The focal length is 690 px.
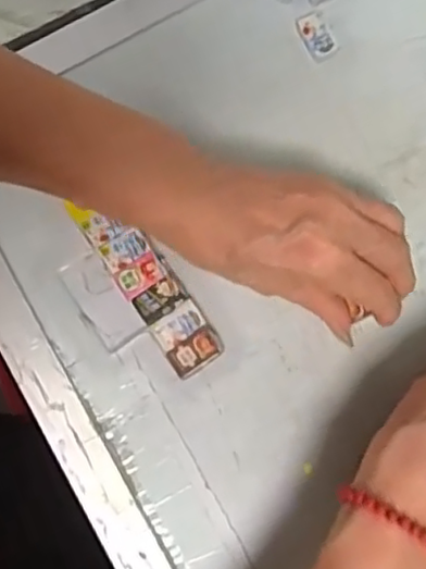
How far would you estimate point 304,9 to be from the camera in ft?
1.300

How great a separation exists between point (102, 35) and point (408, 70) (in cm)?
18.1

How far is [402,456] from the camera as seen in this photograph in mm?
293

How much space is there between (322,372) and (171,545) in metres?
0.117

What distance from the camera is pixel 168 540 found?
360mm

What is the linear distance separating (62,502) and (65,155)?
0.968 feet

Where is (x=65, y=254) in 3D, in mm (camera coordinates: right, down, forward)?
(-80, -18, 383)

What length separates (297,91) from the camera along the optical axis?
1.277 ft

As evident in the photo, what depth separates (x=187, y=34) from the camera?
0.397 meters

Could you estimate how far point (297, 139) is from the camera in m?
0.385

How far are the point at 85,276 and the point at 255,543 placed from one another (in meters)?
0.165

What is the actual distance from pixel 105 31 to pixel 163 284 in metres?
0.156

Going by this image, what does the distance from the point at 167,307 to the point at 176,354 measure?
0.025m

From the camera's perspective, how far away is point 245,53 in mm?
392

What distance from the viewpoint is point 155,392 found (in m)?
0.371

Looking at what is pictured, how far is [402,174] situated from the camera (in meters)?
0.389

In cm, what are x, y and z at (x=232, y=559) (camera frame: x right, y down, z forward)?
(1.0, 13.8, 35.9)

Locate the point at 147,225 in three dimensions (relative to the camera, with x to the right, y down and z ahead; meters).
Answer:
(-0.029, -0.027, 0.307)
